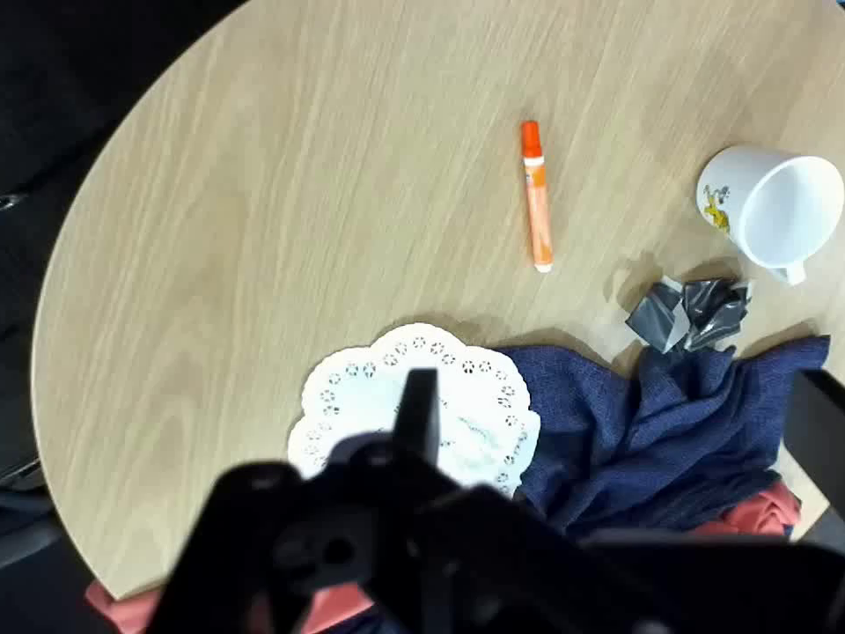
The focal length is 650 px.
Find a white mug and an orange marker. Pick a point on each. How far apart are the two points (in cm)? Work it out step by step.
White mug: pixel (735, 195), depth ≈ 52.3 cm
Orange marker: pixel (537, 206), depth ≈ 54.3 cm
Offset across the image ≈ 15.9 cm
Depth offset = 54.3 − 52.3 = 2.0 cm
Distance = √(offset across the image² + depth offset²) = √(15.9² + 2.0²) = 16.0 cm
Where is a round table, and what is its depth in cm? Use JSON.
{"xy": [211, 229], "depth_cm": 49.9}
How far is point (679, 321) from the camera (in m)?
0.591
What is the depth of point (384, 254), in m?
0.544
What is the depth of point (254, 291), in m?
0.530
